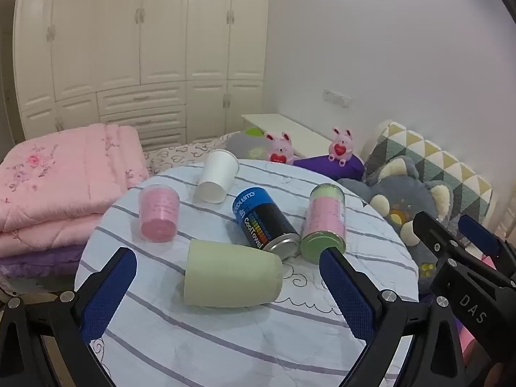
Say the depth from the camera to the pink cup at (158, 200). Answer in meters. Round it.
0.31
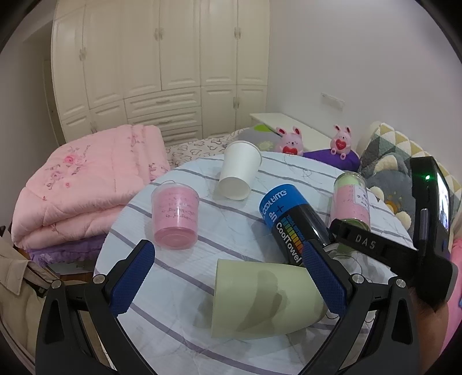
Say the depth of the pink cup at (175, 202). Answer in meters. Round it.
0.21
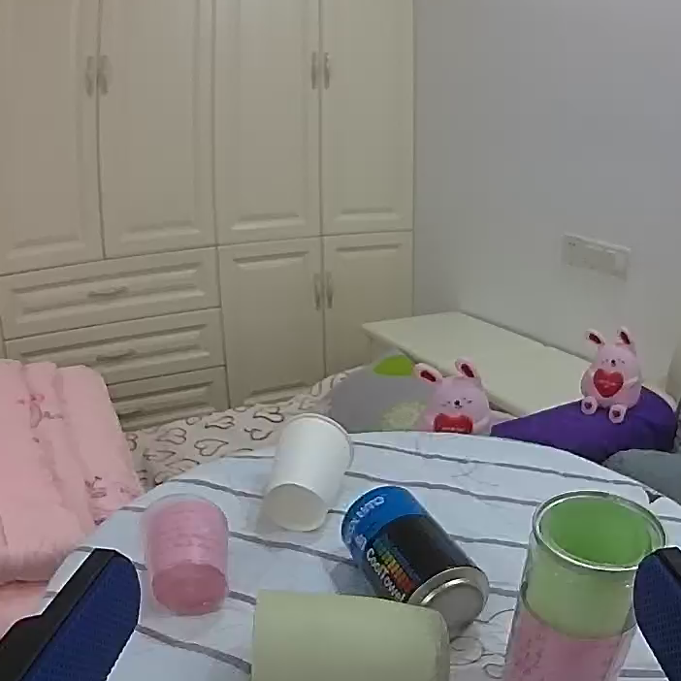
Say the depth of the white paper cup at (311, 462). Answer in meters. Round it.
0.49
